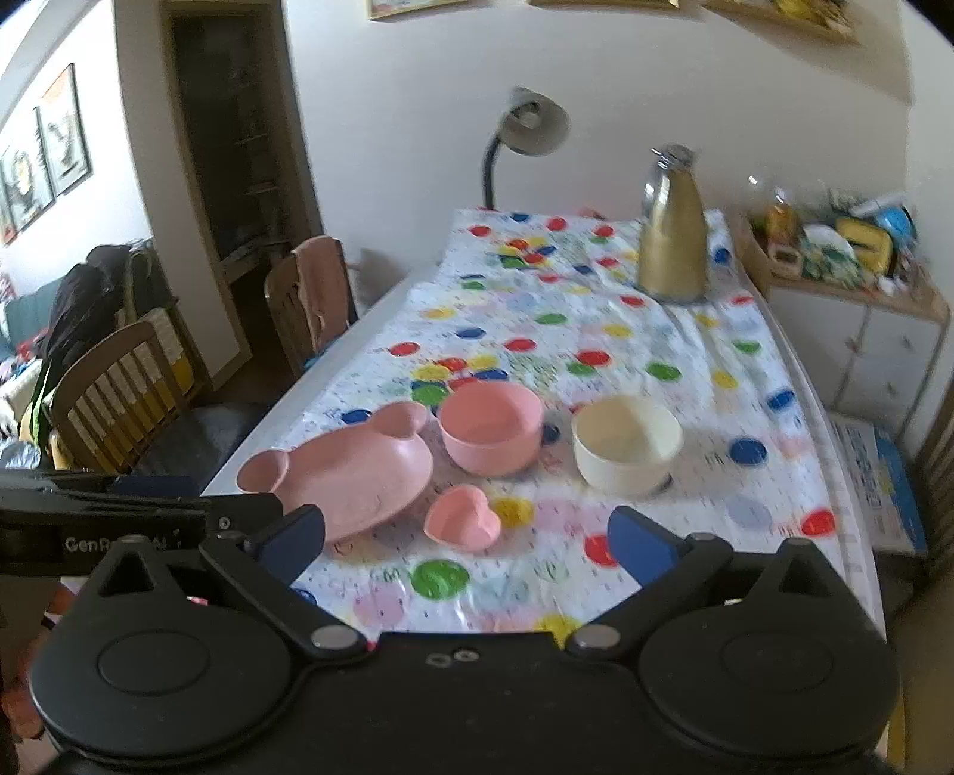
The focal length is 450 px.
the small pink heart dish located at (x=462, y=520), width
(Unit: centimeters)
7.2 cm

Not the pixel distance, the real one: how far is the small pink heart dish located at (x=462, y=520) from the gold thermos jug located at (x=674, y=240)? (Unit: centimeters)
60.6 cm

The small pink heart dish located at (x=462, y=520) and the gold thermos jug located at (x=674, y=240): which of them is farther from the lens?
the gold thermos jug

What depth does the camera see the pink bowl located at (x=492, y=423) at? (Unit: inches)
21.0 in

